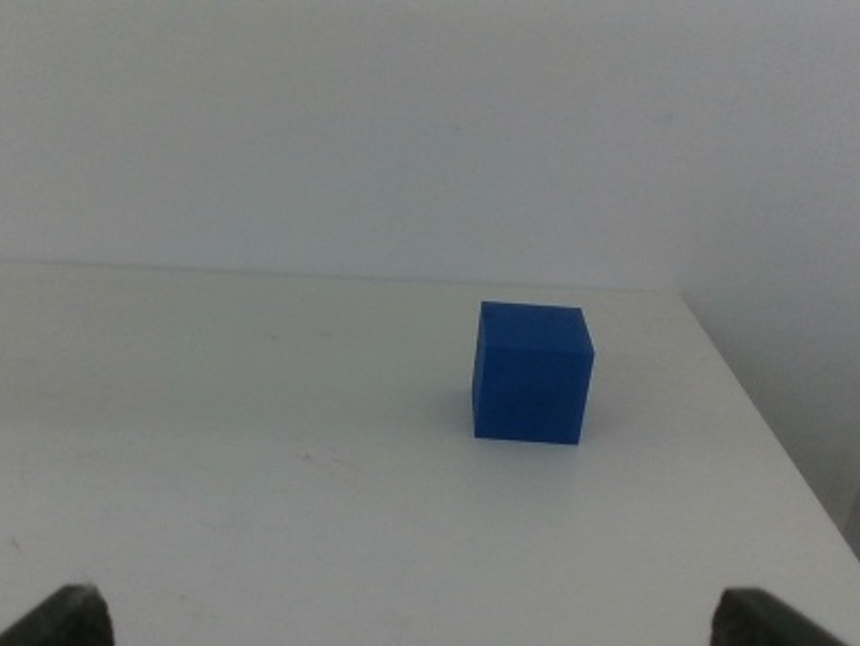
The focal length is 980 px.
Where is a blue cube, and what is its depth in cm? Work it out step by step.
Position in the image: (533, 350)
Opposite edges: (528, 441), (538, 307)
Apparent size = √((538 − 528)² + (441 − 307)²) = 134 px
Real size ≈ 6.7 cm
Distance from the camera = focal length × real size / apparent size = 980 × 6.7 / 134 = 49.0 cm
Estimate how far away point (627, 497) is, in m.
0.431
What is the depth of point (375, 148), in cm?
61.1
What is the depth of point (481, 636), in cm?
34.9
